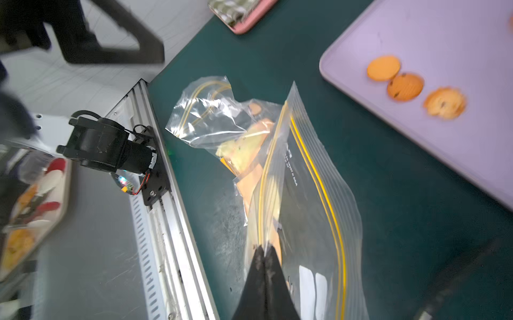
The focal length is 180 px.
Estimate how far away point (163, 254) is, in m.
0.35
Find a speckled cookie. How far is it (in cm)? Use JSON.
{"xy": [405, 87], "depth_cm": 26.1}
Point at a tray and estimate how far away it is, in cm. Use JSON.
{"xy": [449, 39], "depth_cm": 26.0}
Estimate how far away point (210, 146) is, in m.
0.34
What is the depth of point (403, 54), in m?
0.28
